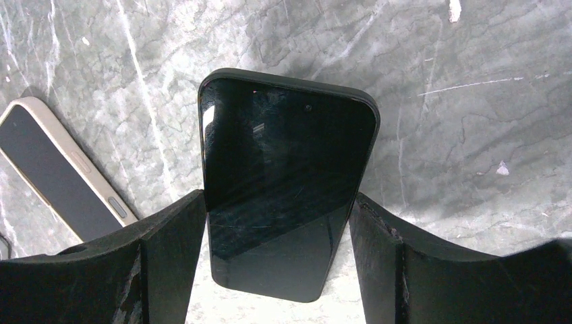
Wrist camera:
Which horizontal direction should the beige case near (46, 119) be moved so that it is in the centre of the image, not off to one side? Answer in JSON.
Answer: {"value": "right"}
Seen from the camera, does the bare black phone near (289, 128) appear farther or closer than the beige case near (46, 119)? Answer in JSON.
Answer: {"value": "closer"}
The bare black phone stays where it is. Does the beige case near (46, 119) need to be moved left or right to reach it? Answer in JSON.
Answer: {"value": "right"}
